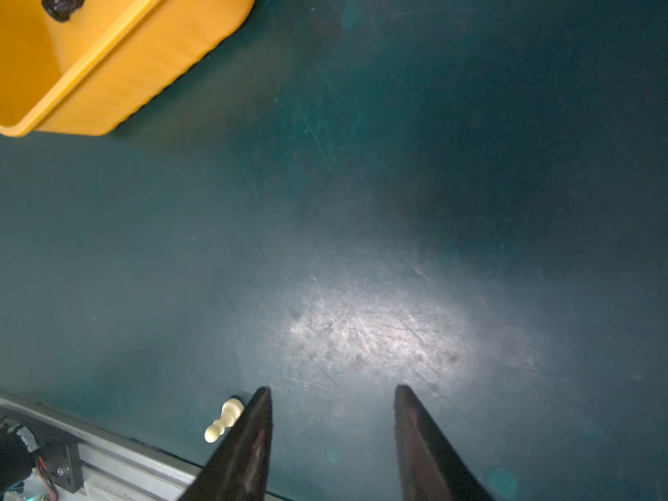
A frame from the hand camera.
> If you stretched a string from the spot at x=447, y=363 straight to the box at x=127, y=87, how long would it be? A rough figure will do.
around 28 cm
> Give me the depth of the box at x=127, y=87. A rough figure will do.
around 20 cm
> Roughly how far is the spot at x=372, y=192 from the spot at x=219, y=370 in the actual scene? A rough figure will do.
around 20 cm
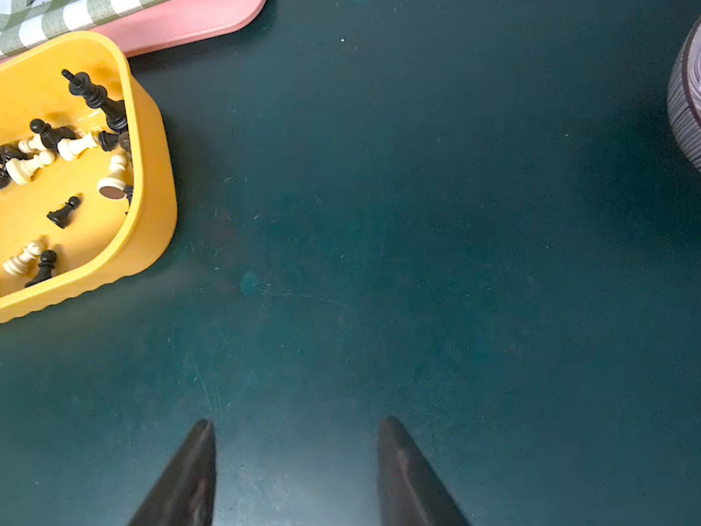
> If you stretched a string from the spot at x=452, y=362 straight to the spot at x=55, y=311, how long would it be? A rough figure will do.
around 29 cm
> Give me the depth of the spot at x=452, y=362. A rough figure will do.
around 26 cm
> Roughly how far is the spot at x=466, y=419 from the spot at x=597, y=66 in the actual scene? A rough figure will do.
around 22 cm
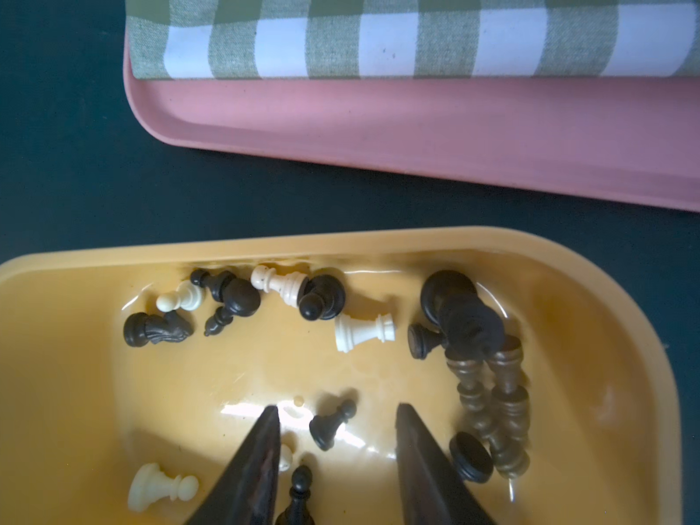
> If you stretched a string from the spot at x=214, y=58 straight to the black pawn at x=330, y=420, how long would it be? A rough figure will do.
around 18 cm
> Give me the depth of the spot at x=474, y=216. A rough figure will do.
around 15 cm
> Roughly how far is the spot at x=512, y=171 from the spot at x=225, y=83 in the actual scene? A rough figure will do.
around 14 cm
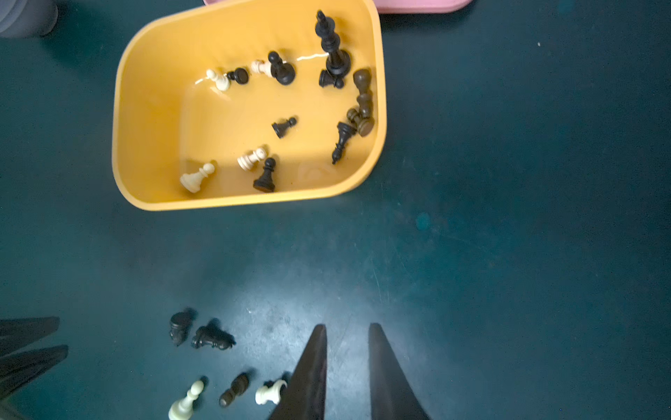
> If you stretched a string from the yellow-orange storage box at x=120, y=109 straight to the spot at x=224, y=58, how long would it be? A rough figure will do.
around 11 cm
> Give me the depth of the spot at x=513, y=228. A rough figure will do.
around 21 cm
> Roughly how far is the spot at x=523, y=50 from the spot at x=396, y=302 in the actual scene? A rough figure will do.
around 25 cm
